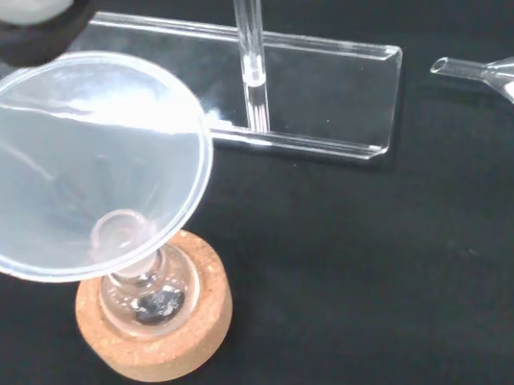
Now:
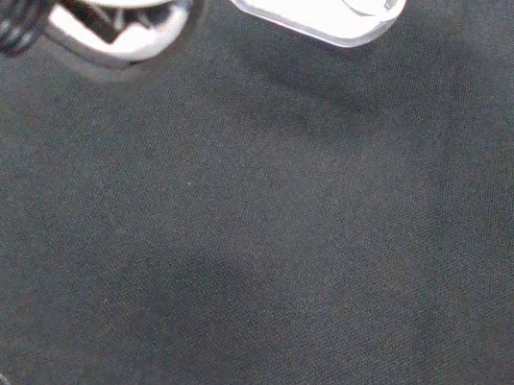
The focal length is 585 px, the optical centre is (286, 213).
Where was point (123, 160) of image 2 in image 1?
[492, 167]
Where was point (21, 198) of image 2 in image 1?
[458, 185]
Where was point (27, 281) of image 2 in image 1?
[472, 214]
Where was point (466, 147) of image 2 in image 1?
out of view
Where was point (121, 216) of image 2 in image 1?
[499, 188]
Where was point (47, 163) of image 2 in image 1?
[462, 171]
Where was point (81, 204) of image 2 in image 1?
[481, 185]
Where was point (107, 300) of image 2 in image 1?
[505, 219]
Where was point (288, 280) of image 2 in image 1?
out of view
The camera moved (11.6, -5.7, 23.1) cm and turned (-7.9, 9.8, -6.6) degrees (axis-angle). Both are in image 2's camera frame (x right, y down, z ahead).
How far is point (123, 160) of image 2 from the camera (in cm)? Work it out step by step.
In image 1: (492, 167)
Lens distortion: small
Corrected for the turn = (492, 167) rotated by (7.9, -9.8, 6.6) degrees = (396, 106)
Parallax in x = 396 - 123 = 273 px
Pixels from centre = 396 - 286 = 110 px
Depth = (focal length * move right - pixels from centre * move ahead) / parallax = (585 * 11.6 - 110 * 23.1) / 273 = (6786 - 2541) / 273 = 4245 / 273 = 15.5 cm
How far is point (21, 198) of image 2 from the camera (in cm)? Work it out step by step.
In image 1: (458, 185)
Lens distortion: small
Corrected for the turn = (458, 185) rotated by (7.9, -9.8, 6.6) degrees = (362, 120)
Parallax in x = 362 - 21 = 341 px
Pixels from centre = 362 - 286 = 76 px
Depth = (focal length * move right - pixels from centre * move ahead) / parallax = (585 * 11.6 - 76 * 23.1) / 341 = (6786 - 1755.6) / 341 = 5030.4 / 341 = 14.8 cm
